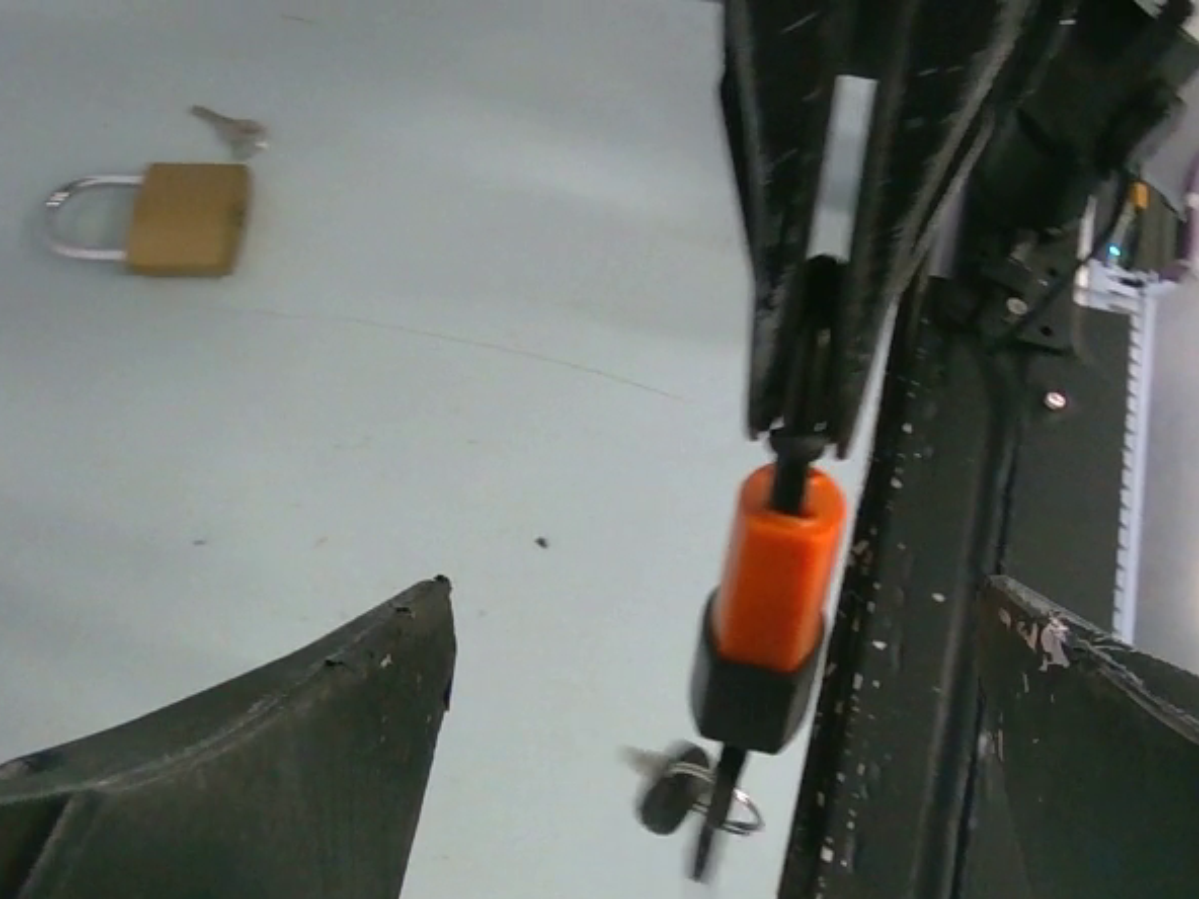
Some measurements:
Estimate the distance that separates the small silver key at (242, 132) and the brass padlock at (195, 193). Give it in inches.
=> That's roughly 2.3 inches.
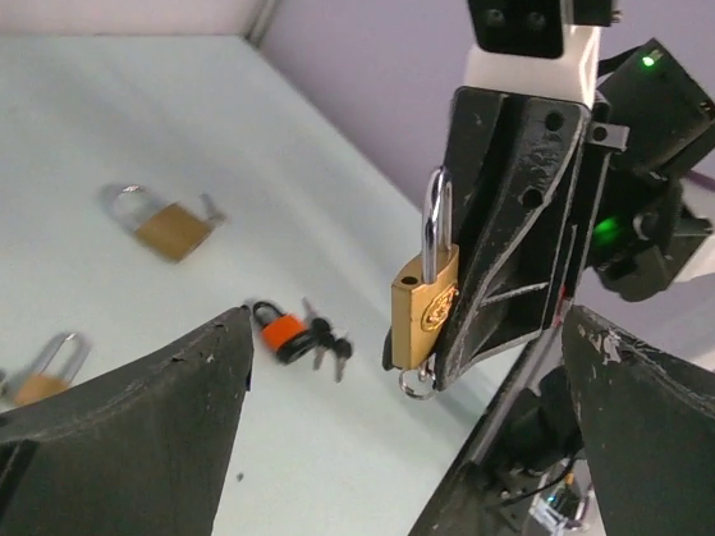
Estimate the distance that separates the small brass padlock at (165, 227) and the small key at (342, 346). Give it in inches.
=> That's roughly 8.7 inches.
